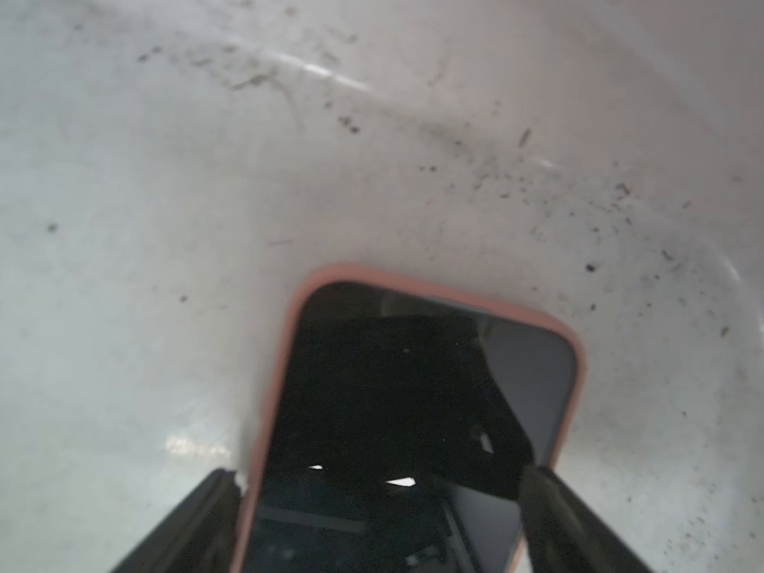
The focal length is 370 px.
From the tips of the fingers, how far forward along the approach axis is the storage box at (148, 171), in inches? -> About 0.7 in along the axis.
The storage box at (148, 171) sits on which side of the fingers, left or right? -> My answer: left.
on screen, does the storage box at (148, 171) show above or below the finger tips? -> In the frame, the storage box at (148, 171) is above the finger tips.
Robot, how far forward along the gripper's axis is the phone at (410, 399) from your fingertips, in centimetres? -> 0.7 cm more.
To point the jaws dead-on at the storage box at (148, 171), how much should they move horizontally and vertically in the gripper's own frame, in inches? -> It's 2.1 in to the left and 2.6 in up in the gripper's frame.
